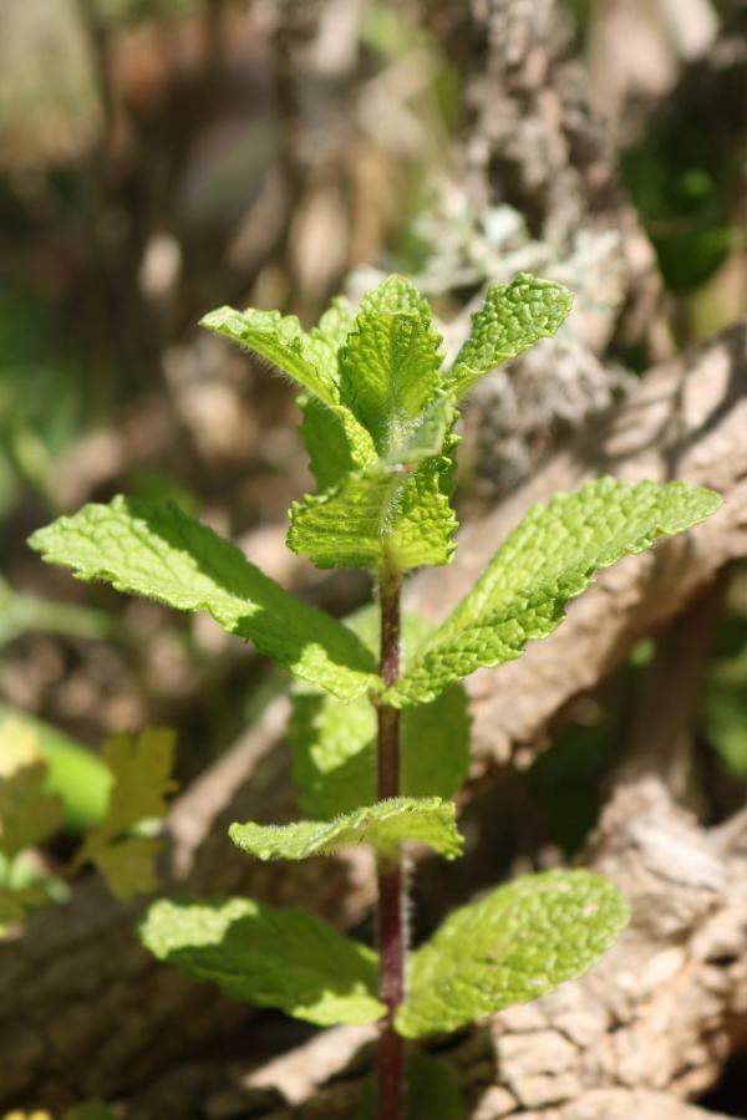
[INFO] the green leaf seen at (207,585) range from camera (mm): 217
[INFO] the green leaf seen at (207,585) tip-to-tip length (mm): 38
